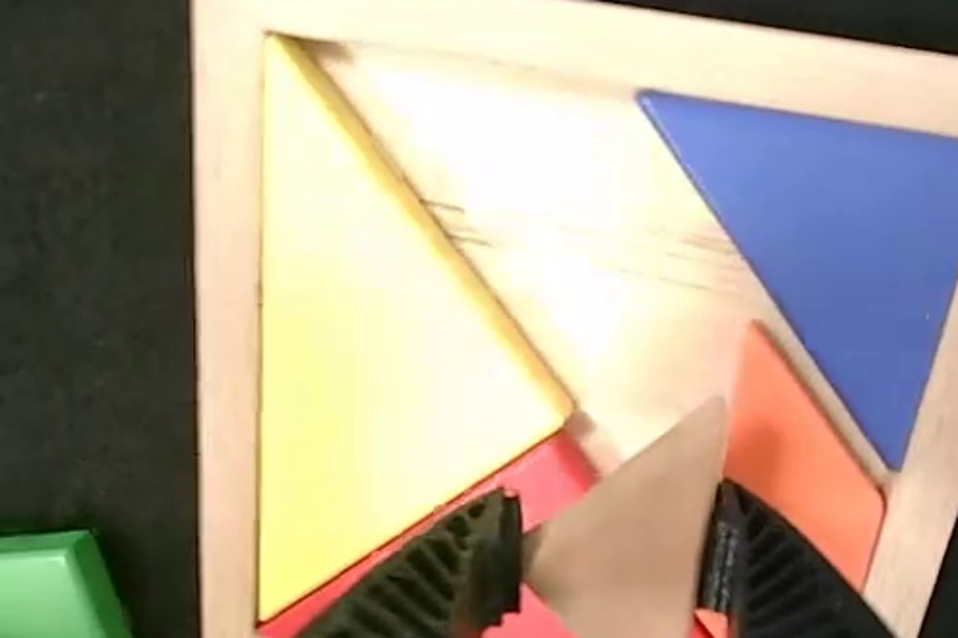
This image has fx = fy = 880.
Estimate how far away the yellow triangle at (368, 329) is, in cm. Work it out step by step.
Real size ~ 4.3 cm
Edges: (261, 328), (519, 331)
Size in the image = sqrt((519 - 261)**2 + (331 - 328)**2) = 258 px
Depth = focal length * real size / size in the image = 880 * 4.3 / 258 = 14.7 cm
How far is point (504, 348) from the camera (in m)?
0.142
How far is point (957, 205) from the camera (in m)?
0.124
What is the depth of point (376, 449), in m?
0.150
